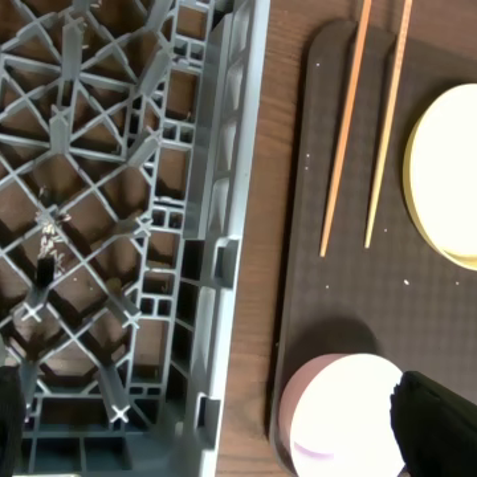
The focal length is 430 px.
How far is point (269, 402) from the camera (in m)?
0.37
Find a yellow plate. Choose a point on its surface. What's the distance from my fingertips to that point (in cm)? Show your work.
Where the fingertips would meet: pixel (205, 391), depth ~ 9.5 cm
Yellow plate: pixel (476, 174), depth ~ 44.4 cm
Forward = object depth - fingertip depth = 44.4 - 9.5 = 34.9 cm
Right of the fingertips ~ 27.8 cm
Down from the fingertips ~ -10.1 cm
Straight-line distance = sqrt(forward**2 + right**2 + down**2) = sqrt(34.9**2 + 27.8**2 + (-10.1)**2) = 45.7 cm
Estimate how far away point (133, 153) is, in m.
0.30
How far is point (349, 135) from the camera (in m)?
0.40
